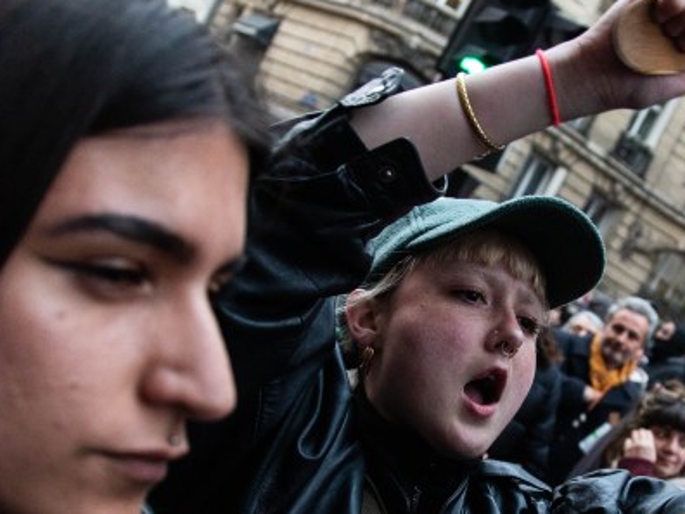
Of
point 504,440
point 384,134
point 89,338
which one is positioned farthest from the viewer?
point 504,440

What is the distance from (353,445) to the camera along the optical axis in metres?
2.04

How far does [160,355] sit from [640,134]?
27867 millimetres

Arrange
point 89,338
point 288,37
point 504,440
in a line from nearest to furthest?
point 89,338, point 504,440, point 288,37

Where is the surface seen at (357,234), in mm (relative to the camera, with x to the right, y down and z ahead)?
(29, -38, 1852)

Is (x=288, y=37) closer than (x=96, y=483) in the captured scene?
No

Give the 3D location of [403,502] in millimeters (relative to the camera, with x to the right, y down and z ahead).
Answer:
(120, 488, 1997)

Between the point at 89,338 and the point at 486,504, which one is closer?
the point at 89,338

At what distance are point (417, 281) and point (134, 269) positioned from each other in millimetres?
1231

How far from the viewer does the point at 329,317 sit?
202 centimetres

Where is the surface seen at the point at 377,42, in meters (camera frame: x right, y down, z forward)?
(0.88, -4.87, 24.24)

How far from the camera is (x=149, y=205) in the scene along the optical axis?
3.41 feet

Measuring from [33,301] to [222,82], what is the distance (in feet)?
1.12

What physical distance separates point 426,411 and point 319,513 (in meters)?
0.30

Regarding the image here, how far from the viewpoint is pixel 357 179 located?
1865 mm

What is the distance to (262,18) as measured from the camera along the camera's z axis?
86.7 feet

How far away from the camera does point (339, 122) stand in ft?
6.24

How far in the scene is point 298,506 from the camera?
6.16 ft

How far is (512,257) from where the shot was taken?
2.25 metres

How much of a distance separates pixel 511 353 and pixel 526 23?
5.41m

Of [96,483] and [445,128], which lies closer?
[96,483]

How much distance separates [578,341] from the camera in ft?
25.6

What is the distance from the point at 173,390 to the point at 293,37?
25198 millimetres
